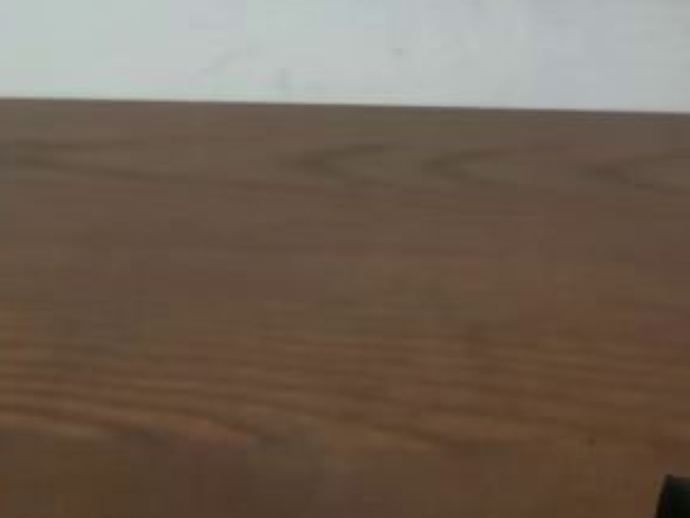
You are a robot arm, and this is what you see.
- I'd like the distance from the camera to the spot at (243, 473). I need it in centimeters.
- 31.0cm
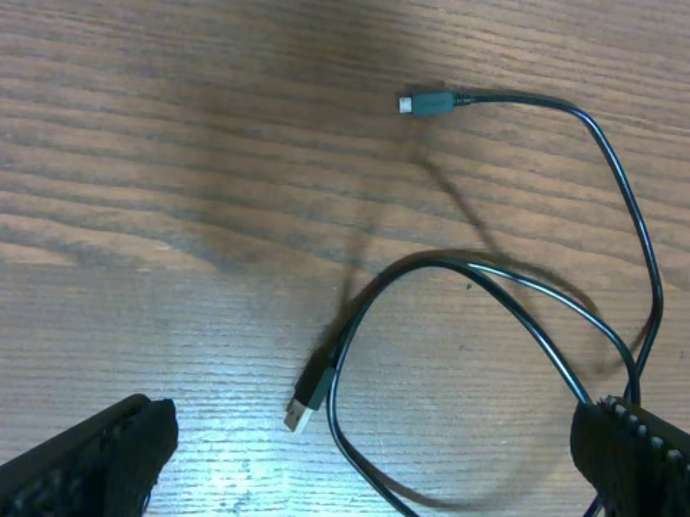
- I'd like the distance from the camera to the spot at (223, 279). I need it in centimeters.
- 22.1cm
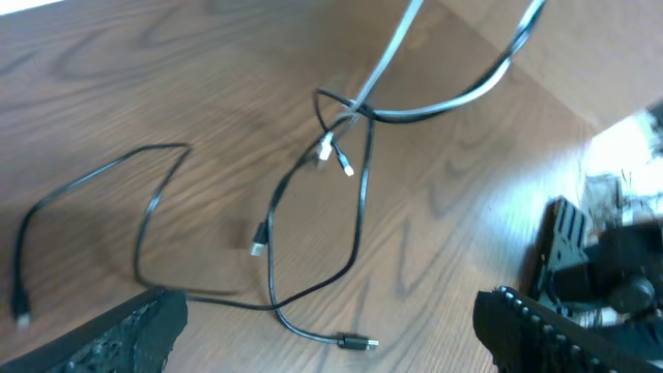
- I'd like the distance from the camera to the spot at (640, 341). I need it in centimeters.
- 36.1cm
